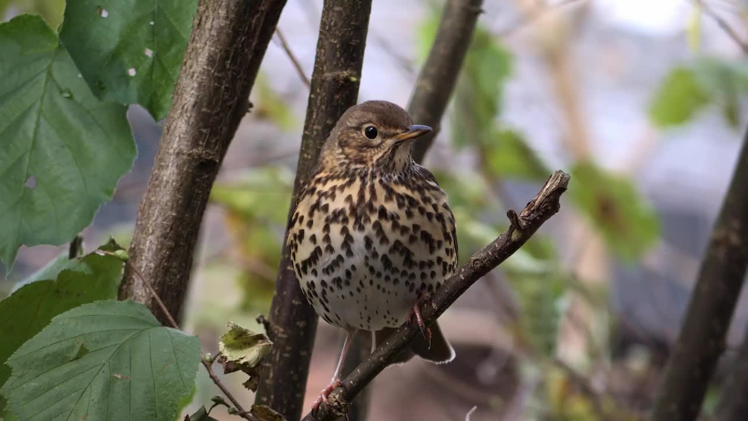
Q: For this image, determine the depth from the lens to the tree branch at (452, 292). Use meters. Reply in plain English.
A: The image puts the tree branch at (452, 292) at a depth of 0.604 m.
